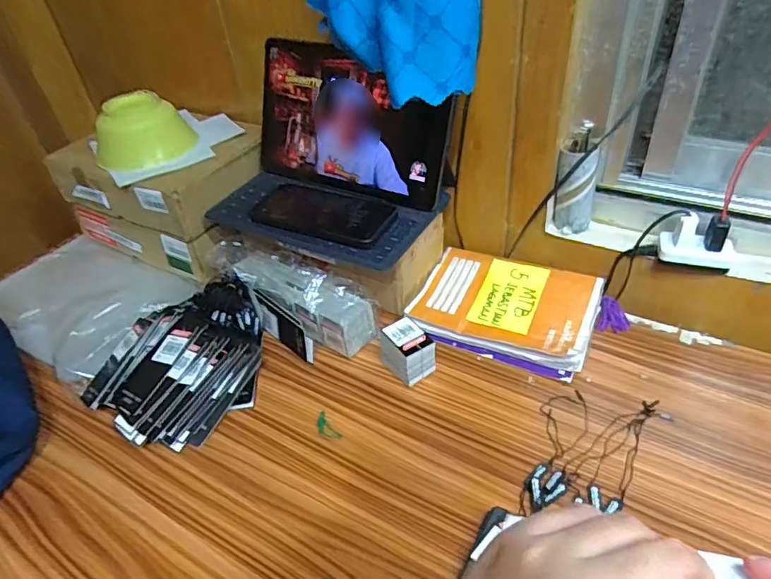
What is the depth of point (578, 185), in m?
0.584
